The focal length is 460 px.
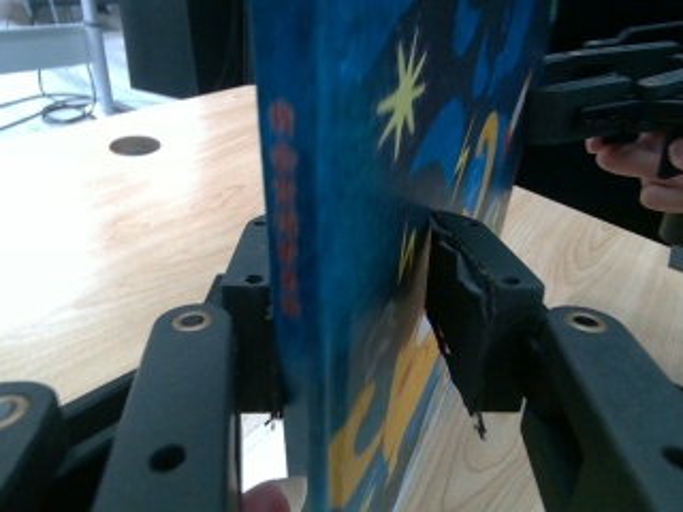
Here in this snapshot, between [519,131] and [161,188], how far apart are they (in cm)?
31.2

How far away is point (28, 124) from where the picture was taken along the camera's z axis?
5.910 feet

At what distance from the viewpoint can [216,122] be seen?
0.54 m

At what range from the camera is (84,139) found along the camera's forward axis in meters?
0.47

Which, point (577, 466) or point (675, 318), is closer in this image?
point (577, 466)

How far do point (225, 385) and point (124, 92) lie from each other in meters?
2.34

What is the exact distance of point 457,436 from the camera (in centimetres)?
24.2

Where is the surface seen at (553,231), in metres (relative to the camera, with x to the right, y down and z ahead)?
(0.193, -0.022, 0.425)

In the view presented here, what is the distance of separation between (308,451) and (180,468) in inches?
1.39

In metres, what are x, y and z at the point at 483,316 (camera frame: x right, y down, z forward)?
(0.024, 0.010, 0.078)

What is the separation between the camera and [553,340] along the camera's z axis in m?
0.07

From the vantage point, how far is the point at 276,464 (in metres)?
0.22

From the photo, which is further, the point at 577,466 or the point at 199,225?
the point at 199,225

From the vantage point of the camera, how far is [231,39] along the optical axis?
1.67m

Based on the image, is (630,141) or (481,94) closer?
(481,94)

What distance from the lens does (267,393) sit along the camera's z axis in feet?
0.27

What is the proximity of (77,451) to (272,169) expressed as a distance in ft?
0.15
